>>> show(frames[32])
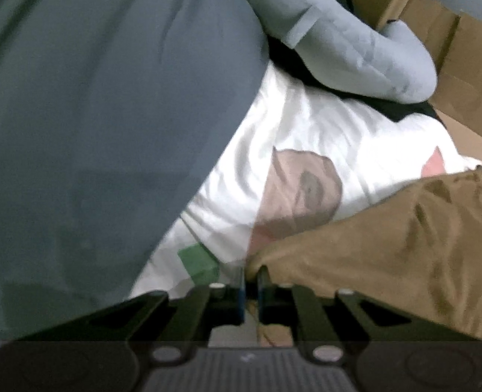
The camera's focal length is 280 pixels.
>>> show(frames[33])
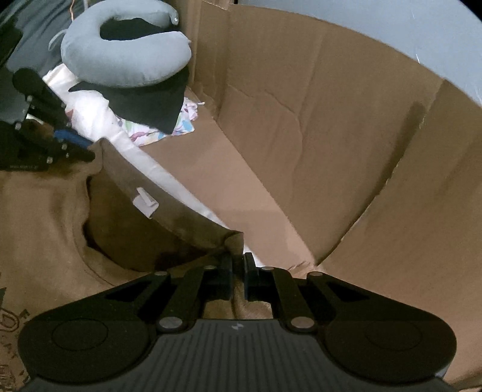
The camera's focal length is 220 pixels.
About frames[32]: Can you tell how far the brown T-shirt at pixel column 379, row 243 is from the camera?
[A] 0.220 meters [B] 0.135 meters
A

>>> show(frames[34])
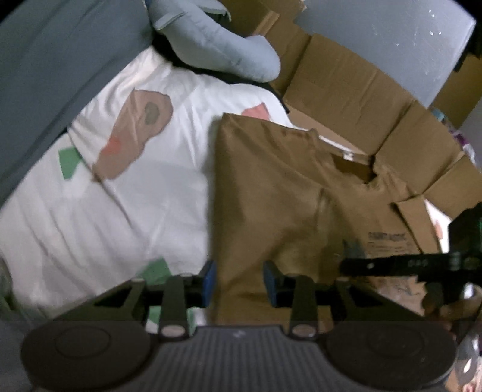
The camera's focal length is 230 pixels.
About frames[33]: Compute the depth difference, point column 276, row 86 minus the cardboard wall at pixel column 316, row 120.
0.031 meters

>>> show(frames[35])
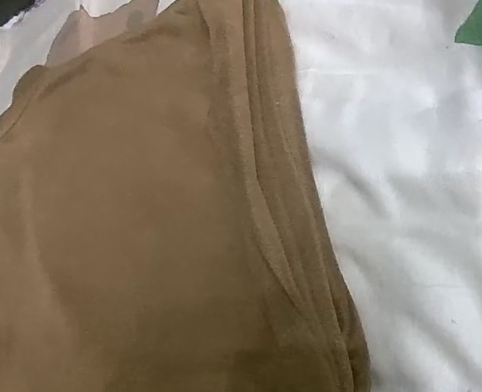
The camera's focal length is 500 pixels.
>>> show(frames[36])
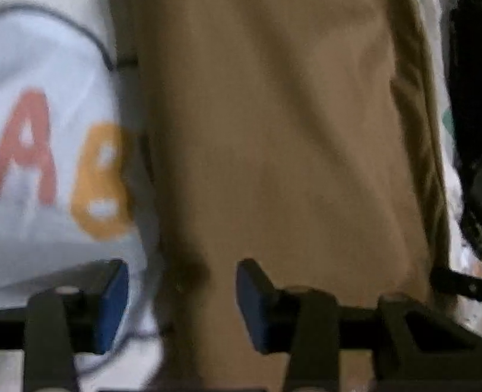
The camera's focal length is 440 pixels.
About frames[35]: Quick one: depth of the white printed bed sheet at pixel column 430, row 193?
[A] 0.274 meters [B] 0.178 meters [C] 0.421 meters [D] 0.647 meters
B

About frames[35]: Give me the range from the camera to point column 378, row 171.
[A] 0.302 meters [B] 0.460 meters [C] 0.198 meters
C

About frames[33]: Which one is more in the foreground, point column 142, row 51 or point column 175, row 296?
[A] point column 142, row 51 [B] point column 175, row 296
B

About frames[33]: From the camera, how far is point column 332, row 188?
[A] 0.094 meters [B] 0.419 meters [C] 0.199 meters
C

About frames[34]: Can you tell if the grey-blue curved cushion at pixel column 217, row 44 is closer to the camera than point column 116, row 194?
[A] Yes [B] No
B

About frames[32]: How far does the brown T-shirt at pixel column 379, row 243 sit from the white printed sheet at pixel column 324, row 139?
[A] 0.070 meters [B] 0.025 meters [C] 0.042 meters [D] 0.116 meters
D

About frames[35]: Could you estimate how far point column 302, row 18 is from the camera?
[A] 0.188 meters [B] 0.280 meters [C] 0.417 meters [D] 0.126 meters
B

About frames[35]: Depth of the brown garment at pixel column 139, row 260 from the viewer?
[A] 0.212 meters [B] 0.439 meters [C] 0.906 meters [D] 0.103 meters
A

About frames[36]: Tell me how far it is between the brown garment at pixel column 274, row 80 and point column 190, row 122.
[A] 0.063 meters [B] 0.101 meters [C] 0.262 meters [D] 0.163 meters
A

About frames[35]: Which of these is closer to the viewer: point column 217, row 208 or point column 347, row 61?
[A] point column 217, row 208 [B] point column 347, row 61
A

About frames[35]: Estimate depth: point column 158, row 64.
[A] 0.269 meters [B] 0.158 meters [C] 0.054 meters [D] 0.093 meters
A

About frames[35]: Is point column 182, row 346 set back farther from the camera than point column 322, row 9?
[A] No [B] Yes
A

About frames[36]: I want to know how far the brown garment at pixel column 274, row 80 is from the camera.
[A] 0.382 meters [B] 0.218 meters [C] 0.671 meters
B

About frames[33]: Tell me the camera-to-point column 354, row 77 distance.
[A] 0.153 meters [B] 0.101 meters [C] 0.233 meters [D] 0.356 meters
A

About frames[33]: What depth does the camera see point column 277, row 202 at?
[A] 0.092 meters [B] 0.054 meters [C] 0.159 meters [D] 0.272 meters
D

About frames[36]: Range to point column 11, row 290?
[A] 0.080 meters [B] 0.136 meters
B

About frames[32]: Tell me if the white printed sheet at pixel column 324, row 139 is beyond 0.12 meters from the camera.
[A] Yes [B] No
A

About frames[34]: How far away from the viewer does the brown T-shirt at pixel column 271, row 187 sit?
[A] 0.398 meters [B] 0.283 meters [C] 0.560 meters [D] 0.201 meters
B

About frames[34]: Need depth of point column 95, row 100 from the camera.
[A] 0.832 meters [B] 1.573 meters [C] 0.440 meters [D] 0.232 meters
D

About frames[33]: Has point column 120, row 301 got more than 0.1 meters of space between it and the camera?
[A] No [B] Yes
A

